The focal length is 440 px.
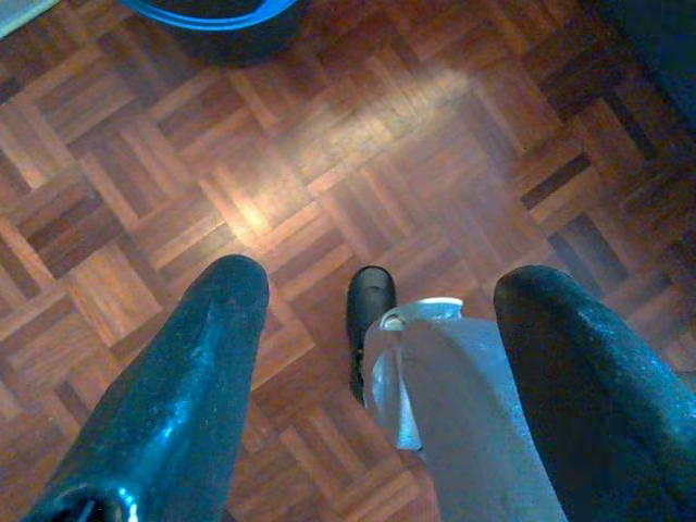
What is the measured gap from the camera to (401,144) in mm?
651

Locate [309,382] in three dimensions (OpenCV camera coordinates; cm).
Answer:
(-5.7, 17.7, 64.2)

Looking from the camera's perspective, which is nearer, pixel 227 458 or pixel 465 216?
pixel 227 458

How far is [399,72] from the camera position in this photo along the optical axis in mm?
647

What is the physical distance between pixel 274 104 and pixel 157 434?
2.114ft

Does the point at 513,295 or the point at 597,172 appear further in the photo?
the point at 597,172

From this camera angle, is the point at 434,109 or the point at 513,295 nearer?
the point at 513,295

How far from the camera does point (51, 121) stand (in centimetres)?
63.8

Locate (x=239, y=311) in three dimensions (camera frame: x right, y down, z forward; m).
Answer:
(-0.019, 0.009, 0.077)

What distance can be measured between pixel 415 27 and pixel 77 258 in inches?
23.78

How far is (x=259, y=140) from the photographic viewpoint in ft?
2.10

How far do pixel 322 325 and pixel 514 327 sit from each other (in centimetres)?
55.7

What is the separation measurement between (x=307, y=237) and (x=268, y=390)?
0.757 feet

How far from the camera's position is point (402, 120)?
651 millimetres

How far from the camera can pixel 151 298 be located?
0.64 meters

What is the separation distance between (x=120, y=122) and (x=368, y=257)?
41.5cm

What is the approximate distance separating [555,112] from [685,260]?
30.4 centimetres

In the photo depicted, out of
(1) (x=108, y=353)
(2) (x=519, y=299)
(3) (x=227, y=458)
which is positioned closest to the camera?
(3) (x=227, y=458)

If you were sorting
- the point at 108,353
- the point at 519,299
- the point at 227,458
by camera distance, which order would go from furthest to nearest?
the point at 108,353 > the point at 519,299 > the point at 227,458

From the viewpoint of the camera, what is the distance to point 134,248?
2.101 feet

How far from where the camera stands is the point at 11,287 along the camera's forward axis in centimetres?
63.0

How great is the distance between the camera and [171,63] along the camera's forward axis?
0.65 m

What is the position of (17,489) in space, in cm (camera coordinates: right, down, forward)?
(-47.2, 32.7, 62.7)
